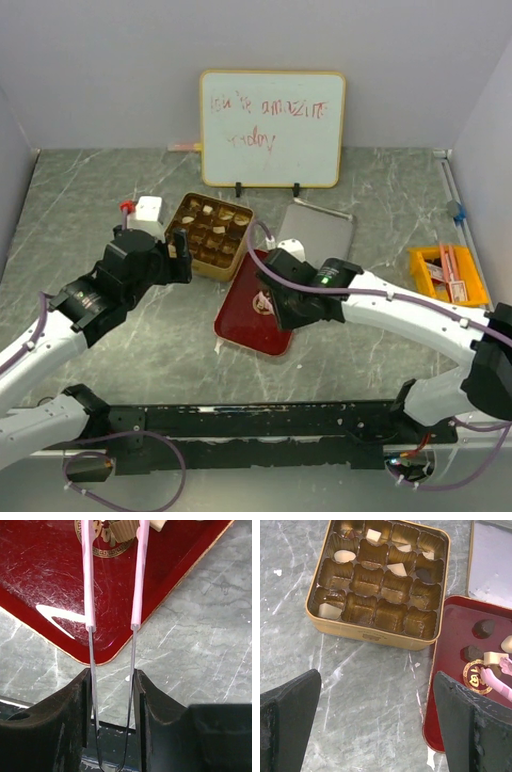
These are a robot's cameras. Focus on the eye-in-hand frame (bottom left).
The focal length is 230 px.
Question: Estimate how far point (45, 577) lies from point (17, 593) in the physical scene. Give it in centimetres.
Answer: 3.4 cm.

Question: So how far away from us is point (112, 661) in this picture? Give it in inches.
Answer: 10.2 in.

